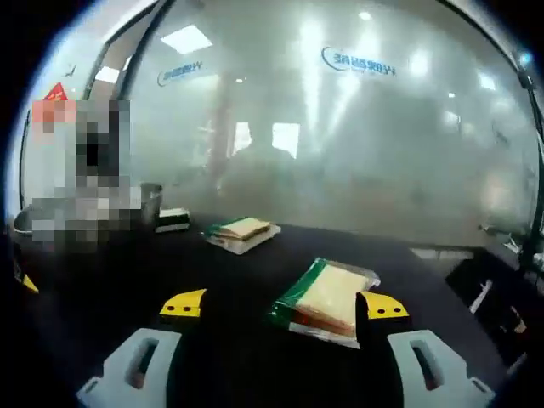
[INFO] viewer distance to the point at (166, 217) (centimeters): 36.6
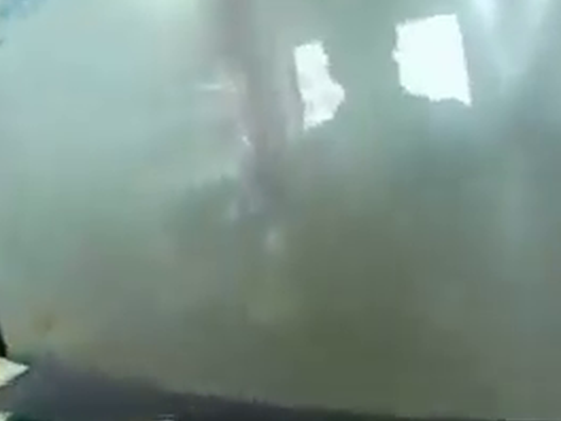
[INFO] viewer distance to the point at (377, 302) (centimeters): 35.1
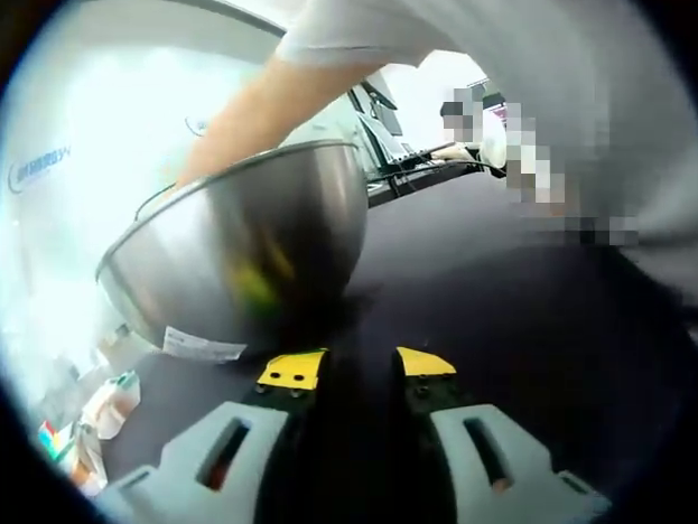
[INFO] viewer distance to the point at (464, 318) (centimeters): 14.2
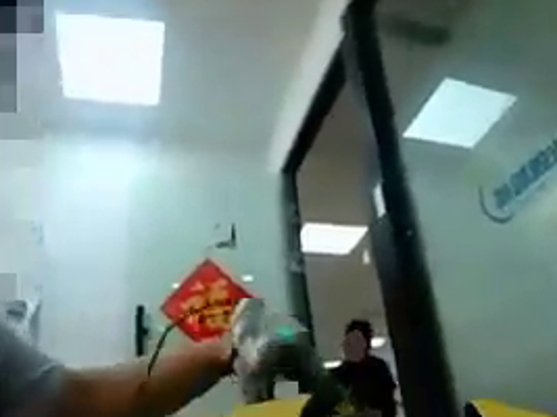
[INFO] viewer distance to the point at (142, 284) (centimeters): 192.0
